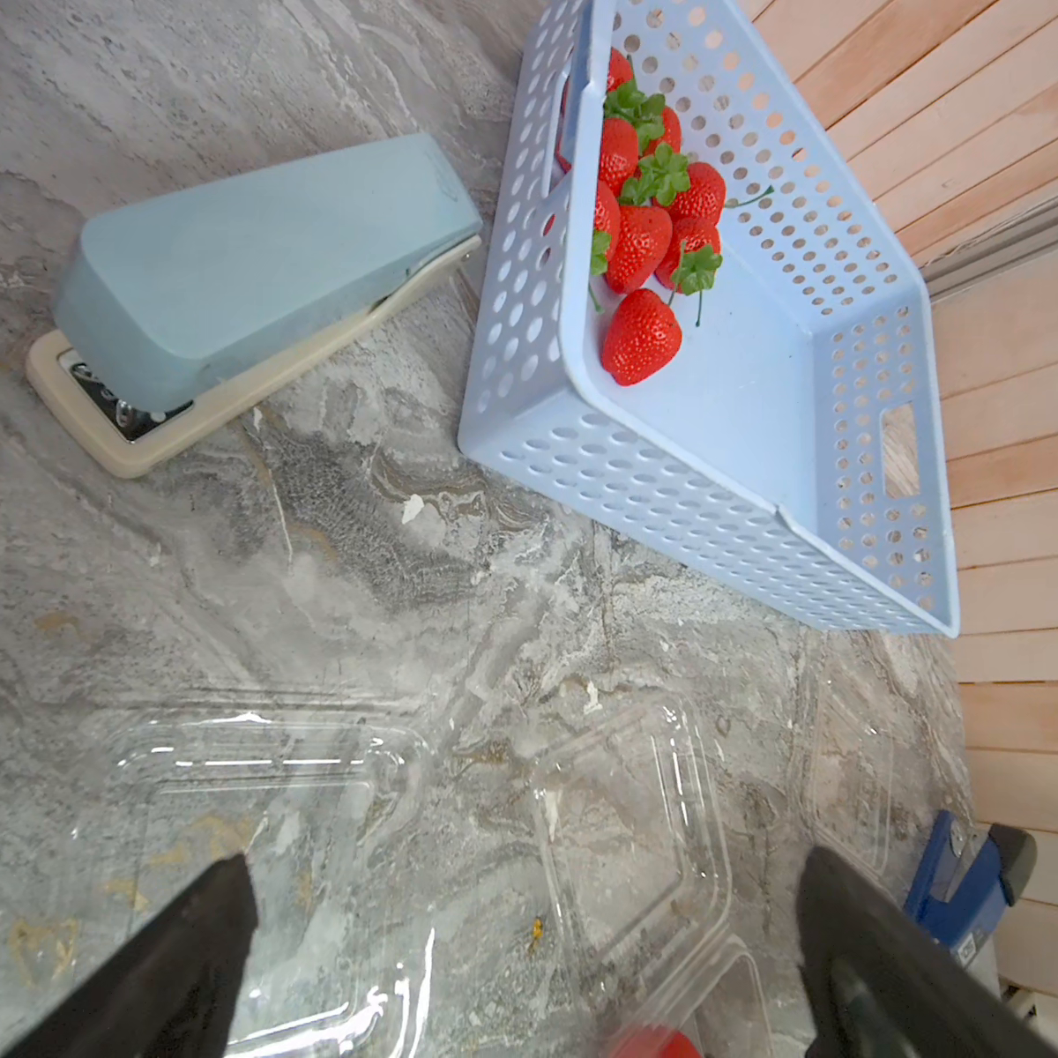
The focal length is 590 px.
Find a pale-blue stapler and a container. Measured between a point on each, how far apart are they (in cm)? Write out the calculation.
Pale-blue stapler: pixel (223, 280), depth ≈ 13.6 cm
Container: pixel (776, 368), depth ≈ 43.5 cm
Offset in the image plane ≈ 26.2 cm
Depth offset = 43.5 - 13.6 = 29.9 cm
Distance = √(offset in the image plane² + depth offset²) = √(26.2² + 29.9²) = 39.8 cm
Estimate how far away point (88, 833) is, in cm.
15.4
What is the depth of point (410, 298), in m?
0.230
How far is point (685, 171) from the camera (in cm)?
32.3
